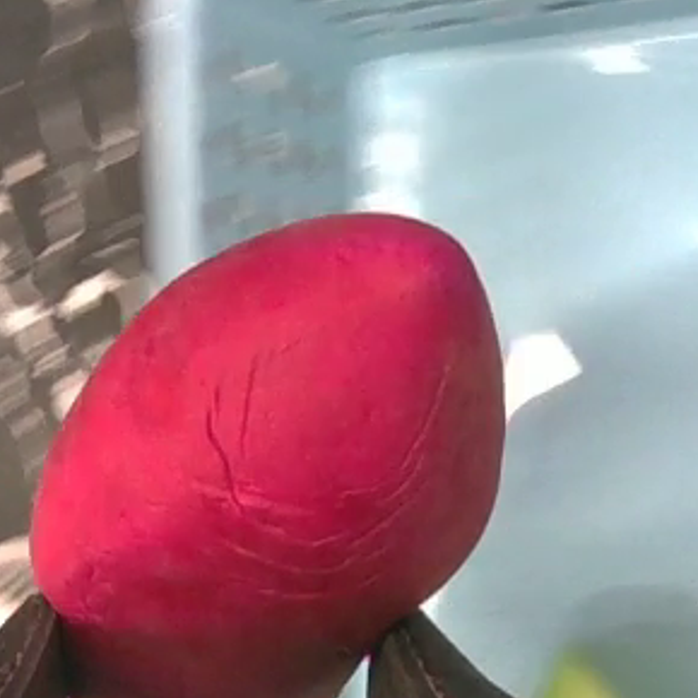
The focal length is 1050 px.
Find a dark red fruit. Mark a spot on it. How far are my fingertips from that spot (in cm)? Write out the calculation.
Where the fingertips would meet: at (224, 614), depth ≈ 14.9 cm
Dark red fruit: at (263, 458), depth ≈ 10.5 cm
Forward = object depth - fingertip depth = 10.5 - 14.9 = -4.4 cm
Right of the fingertips ≈ 0.4 cm
Down from the fingertips ≈ -2.1 cm
Total distance = √(forward² + right² + down²) = √((-4.4)² + 0.4² + (-2.1)²) = 4.9 cm
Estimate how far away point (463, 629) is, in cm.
28.9
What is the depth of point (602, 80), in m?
0.249
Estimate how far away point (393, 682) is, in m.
0.116
